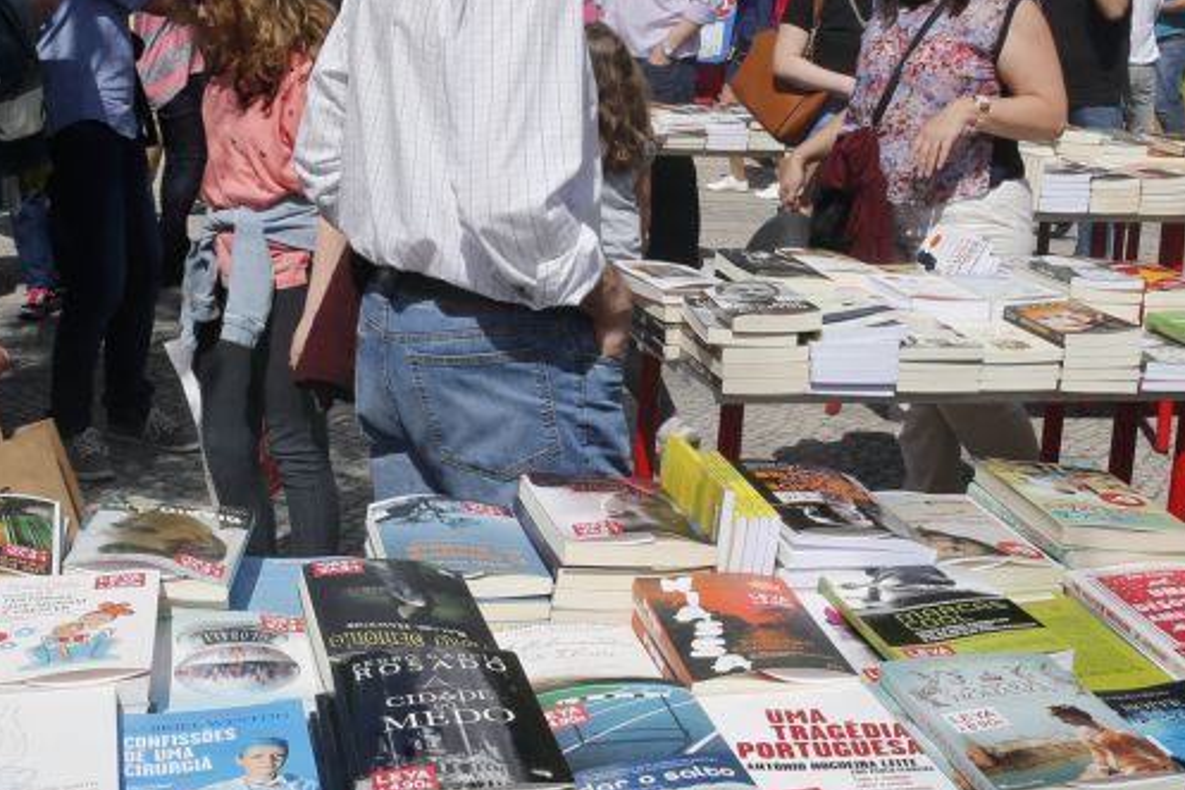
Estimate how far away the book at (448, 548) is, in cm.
215.6
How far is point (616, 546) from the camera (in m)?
2.107
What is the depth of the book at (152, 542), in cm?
216.6
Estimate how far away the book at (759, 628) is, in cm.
199.5
